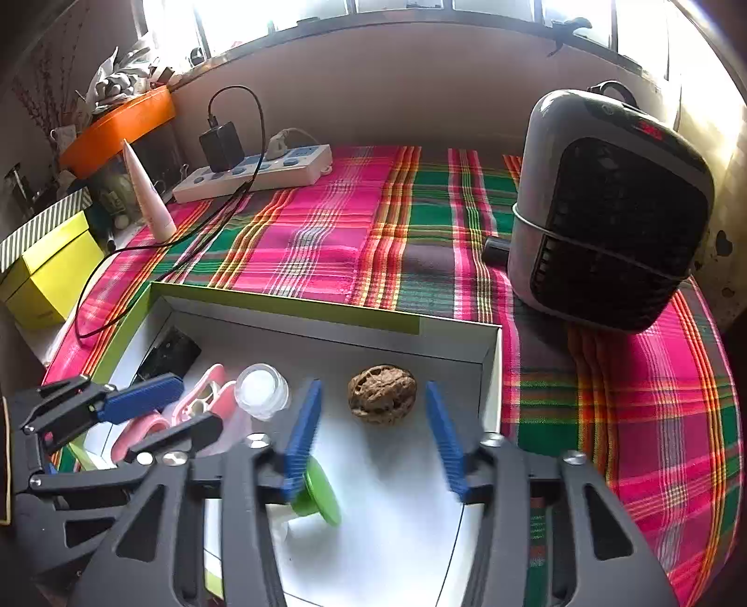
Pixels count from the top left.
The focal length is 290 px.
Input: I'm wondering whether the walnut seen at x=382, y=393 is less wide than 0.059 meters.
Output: yes
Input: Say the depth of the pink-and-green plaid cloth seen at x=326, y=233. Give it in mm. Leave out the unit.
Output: 233
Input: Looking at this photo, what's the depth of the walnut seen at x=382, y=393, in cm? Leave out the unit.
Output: 12
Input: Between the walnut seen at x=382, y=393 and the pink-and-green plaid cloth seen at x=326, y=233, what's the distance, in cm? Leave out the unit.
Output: 16
